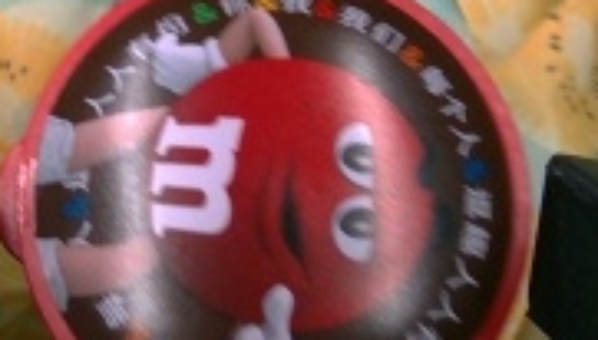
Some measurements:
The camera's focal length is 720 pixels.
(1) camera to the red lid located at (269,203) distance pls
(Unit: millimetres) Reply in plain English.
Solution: Roughly 86 mm from the viewpoint.
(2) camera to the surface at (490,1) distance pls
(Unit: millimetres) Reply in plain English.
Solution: Roughly 172 mm from the viewpoint.
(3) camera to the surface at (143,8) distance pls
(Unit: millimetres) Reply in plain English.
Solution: Roughly 89 mm from the viewpoint.
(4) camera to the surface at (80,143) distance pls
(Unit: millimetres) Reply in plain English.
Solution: Roughly 84 mm from the viewpoint.
